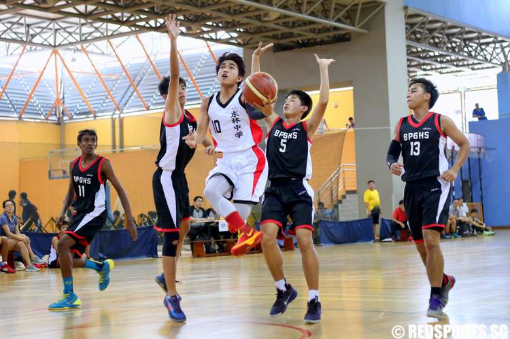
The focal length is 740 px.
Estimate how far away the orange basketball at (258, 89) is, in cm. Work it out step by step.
Edge pixels: (259, 71), (259, 107)
Actual size ≈ 27.5 cm
Apparent size = 107 − 71 = 36 px
Depth = focal length × actual size ÷ apparent size = 740 × 27.5 ÷ 36 = 565.3 cm
